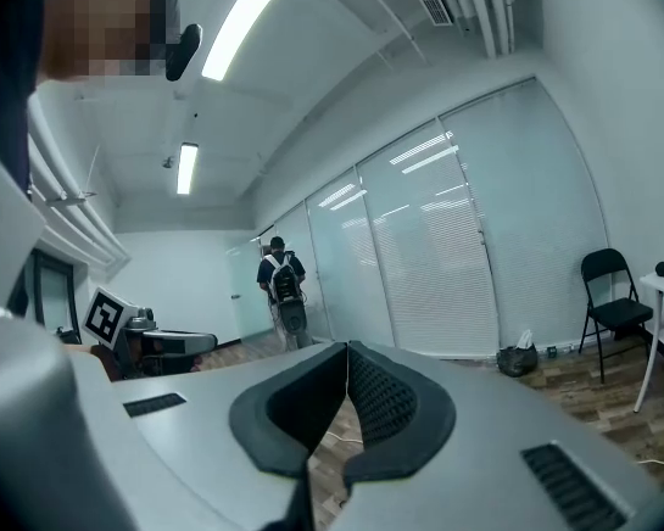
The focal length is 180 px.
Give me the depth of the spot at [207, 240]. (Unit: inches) 147.2 in
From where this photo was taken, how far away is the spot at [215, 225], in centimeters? 389.8 cm
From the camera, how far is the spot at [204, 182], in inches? 134.2 in
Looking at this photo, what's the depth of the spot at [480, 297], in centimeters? 136.5 cm
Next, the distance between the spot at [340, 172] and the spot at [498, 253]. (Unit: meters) 2.126 m
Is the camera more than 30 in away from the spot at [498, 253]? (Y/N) Y
